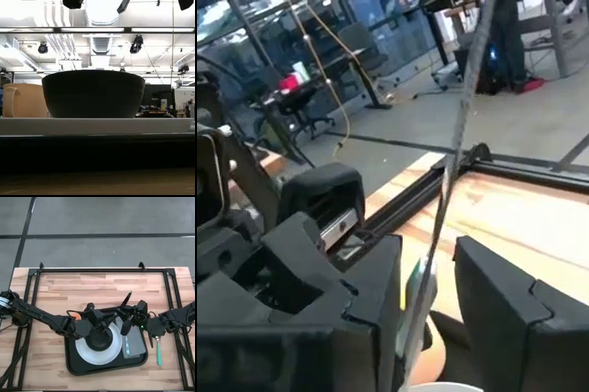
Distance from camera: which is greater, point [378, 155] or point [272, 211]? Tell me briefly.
Point [378, 155], it's more distant.

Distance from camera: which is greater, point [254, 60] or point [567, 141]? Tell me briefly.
Point [254, 60], it's more distant.

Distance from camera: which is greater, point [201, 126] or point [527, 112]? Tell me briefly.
Point [527, 112], it's more distant.

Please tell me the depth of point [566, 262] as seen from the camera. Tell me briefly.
I'd say 1.5 ft.

